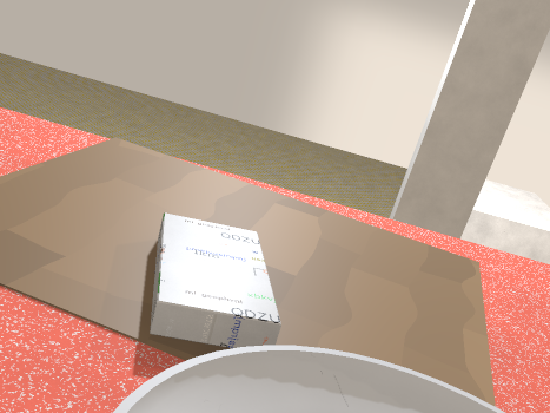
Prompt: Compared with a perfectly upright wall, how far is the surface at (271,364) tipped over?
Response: 58 degrees.

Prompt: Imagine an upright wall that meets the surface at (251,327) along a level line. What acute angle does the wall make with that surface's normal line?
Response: 90 degrees.

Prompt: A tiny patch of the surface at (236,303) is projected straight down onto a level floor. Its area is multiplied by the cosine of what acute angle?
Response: 0 degrees.

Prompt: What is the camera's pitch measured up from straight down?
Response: 72 degrees.

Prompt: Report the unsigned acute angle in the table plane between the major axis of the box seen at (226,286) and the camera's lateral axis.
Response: 82 degrees.

